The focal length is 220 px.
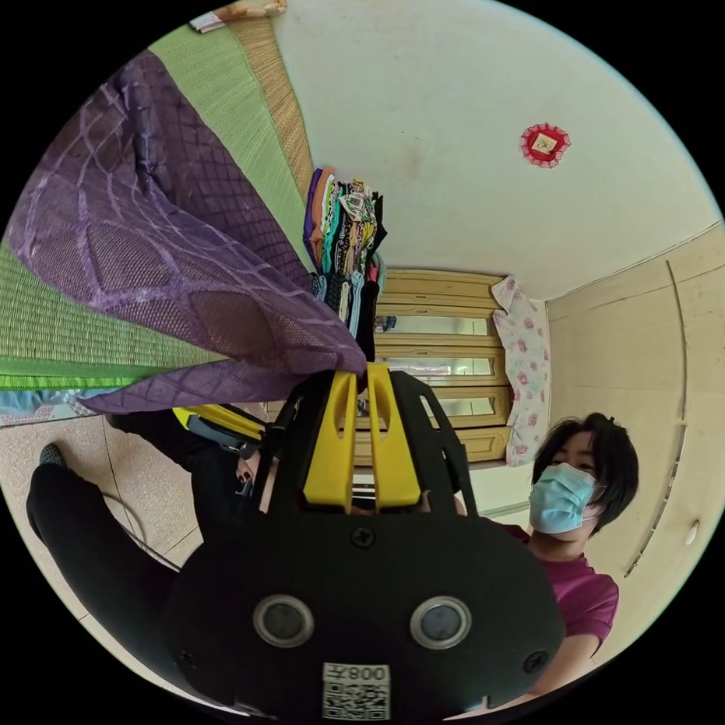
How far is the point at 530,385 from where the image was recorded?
175.8cm

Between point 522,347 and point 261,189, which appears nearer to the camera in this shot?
point 261,189

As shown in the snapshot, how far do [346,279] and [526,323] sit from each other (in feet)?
6.53

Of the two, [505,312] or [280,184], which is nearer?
[280,184]

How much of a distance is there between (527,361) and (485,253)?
3.668 feet

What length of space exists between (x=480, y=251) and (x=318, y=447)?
209.9 centimetres

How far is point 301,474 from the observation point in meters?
0.07

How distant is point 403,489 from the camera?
0.202 feet

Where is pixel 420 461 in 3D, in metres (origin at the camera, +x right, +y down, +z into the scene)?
(0.020, 0.034, 0.070)

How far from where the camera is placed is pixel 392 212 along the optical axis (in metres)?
1.26

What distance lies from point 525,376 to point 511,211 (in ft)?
4.87

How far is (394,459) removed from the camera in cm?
7.1

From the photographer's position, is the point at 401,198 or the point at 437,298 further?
the point at 437,298

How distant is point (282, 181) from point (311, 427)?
2.781ft

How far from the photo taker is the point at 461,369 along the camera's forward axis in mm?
2052

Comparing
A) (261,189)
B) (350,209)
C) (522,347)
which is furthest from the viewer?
(522,347)

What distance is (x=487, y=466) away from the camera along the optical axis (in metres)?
1.85

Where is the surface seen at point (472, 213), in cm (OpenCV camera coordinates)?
(73.7, -101.3, 117.6)

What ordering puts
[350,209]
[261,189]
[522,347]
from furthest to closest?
[522,347], [350,209], [261,189]

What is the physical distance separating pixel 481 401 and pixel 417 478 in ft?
7.53

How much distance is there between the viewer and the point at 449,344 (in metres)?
2.03

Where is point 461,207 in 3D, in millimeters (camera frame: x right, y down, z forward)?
(640, -1016, 1138)

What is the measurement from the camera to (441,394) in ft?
6.66
